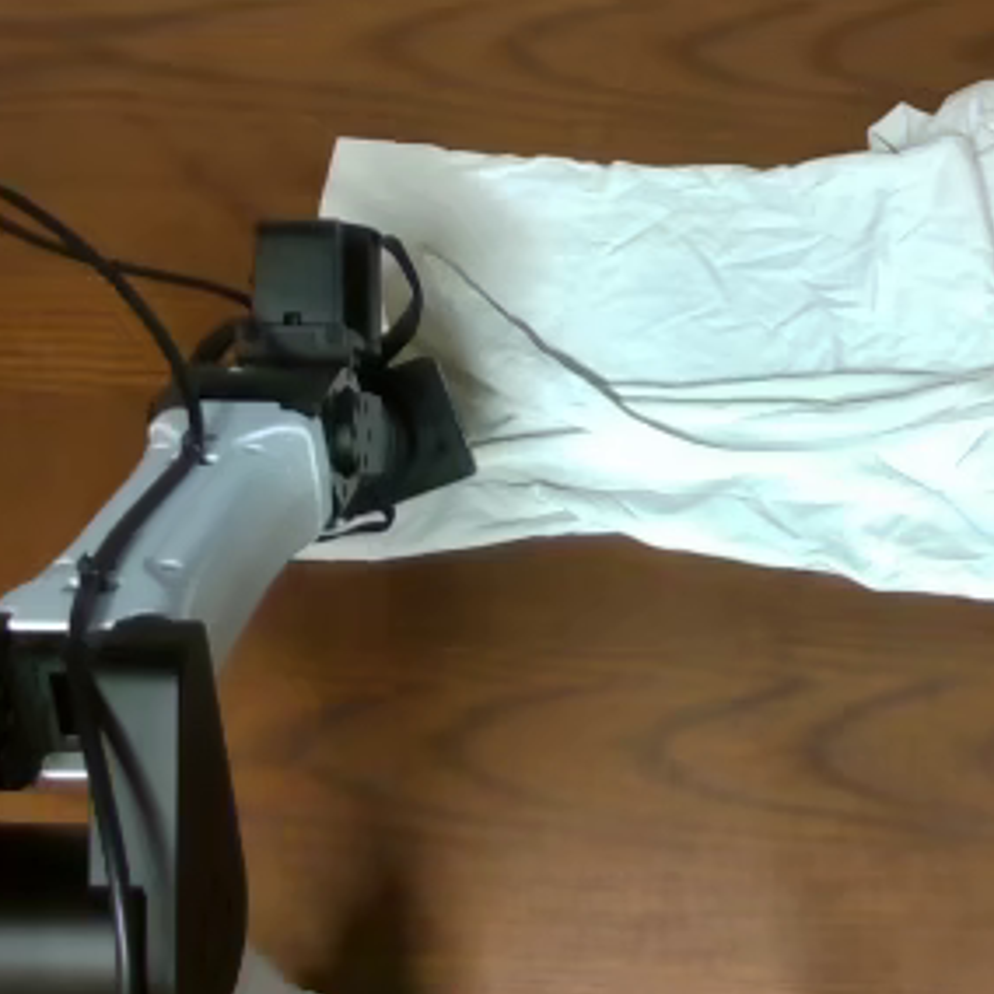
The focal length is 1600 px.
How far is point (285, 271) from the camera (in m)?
0.714
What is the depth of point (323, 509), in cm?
64.9
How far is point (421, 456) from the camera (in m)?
0.837
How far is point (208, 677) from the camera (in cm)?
48.1
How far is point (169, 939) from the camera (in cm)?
45.7
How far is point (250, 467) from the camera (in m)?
0.592
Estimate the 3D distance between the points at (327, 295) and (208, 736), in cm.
28.4
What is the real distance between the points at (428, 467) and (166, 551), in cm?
31.2
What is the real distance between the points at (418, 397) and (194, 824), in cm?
39.6
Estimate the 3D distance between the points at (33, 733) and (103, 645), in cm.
5.3
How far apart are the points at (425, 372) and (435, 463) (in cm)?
4.8
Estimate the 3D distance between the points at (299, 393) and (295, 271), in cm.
9.2
